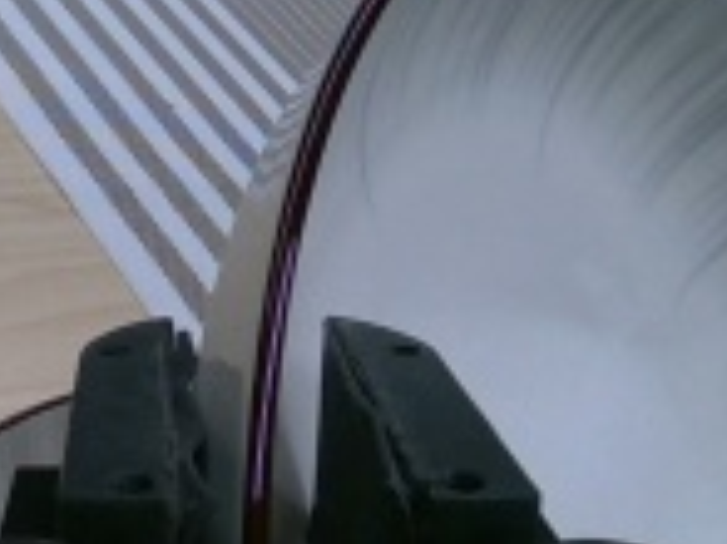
> When you look at this picture and think about how far things are from the camera, which would you say is nearer, the point at 56,61 or the plate at 595,190?
The plate at 595,190 is in front.
> Depth-wise, which is further back, the point at 200,131 or the point at 501,200?
The point at 200,131 is the more distant one.
> I want to know how far the point at 155,516 is from the camera.
It's 0.074 m away.
